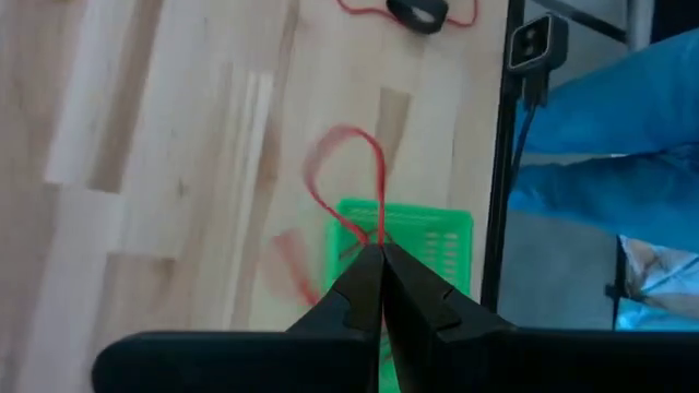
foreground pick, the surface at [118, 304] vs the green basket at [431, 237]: The surface at [118, 304].
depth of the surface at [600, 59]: 1645 millimetres.
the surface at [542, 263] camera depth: 1425 millimetres.
